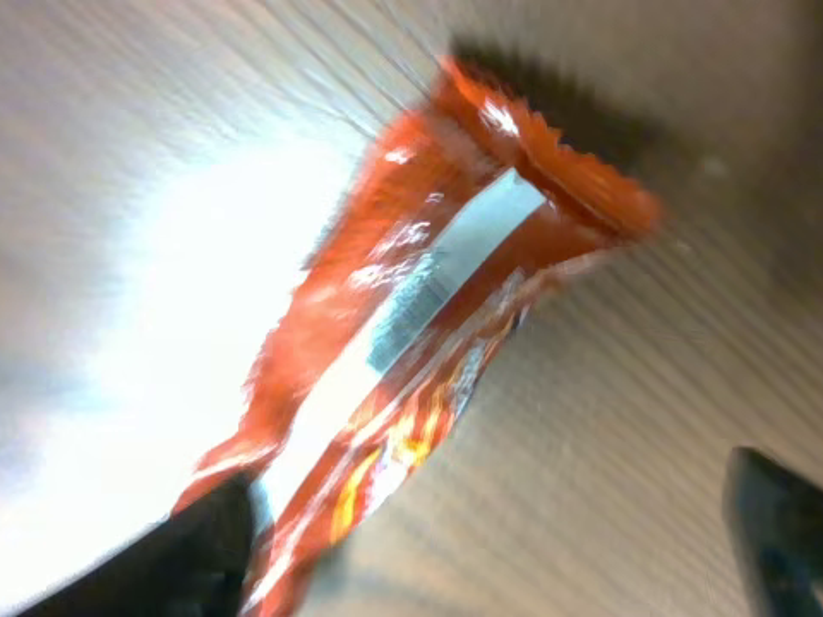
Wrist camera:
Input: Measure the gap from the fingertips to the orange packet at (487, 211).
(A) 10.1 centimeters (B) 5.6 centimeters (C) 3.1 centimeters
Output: (B)
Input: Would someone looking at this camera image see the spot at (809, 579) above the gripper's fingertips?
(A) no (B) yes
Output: (A)
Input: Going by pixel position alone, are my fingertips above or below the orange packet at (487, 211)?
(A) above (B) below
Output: (B)
